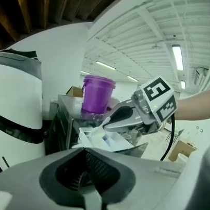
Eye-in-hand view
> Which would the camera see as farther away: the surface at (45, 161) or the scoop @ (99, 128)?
the scoop @ (99, 128)
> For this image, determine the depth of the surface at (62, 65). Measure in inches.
roughly 53.2 inches
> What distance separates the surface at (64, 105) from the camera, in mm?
roughly 347 millimeters
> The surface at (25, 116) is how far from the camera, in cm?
roughly 23.6 centimeters
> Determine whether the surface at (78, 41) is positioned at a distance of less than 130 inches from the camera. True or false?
true
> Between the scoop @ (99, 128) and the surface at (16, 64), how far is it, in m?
roughly 0.399 meters
